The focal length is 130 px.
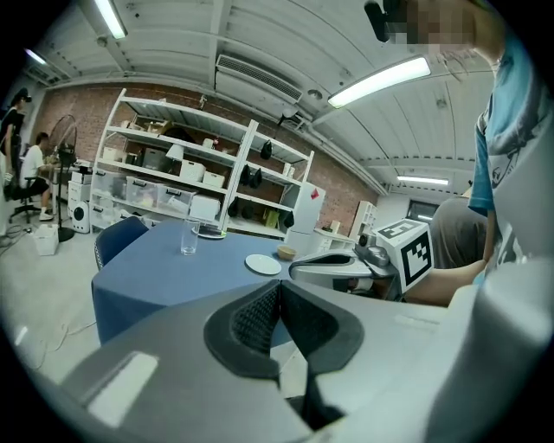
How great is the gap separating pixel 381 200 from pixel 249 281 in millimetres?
5251

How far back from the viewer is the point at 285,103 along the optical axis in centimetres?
158.7

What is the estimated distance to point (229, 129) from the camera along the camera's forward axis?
1.514 metres

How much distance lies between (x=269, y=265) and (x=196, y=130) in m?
2.301

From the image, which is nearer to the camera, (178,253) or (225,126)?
(178,253)

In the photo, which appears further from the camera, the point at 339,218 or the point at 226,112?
the point at 339,218

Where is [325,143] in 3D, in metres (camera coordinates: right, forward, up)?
(0.916, 2.333, 1.489)

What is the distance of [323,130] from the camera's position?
94.53 inches

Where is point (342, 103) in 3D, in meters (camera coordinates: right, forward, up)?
(0.757, 1.178, 1.372)

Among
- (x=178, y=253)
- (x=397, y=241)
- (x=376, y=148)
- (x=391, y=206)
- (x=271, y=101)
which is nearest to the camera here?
(x=397, y=241)

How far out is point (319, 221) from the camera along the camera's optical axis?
10.206 feet

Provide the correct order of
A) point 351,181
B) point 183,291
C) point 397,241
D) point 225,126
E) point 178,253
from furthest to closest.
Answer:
point 351,181
point 225,126
point 178,253
point 183,291
point 397,241

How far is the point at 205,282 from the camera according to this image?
0.321 meters

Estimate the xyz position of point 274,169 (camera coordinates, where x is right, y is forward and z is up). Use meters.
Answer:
(-0.080, 2.348, 0.903)

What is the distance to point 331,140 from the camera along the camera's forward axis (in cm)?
267.6

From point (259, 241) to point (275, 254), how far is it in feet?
0.555

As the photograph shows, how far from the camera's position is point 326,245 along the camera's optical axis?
2.609m

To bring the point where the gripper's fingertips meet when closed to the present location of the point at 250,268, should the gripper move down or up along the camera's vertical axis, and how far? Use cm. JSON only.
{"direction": "down", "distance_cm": 14.6}

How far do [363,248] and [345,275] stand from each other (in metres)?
0.065

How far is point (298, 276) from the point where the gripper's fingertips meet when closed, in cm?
5.4

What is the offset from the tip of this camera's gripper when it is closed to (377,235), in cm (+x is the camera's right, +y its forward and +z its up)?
(13.8, 5.6, 2.6)

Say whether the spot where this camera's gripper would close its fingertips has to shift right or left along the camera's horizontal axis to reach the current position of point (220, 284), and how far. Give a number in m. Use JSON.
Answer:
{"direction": "left", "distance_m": 0.179}

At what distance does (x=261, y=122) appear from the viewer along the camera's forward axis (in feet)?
6.706

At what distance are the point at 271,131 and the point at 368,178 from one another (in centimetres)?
283.2

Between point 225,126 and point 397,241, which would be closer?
point 397,241

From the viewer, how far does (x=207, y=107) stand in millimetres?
1616

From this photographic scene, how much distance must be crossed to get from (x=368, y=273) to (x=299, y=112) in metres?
2.513
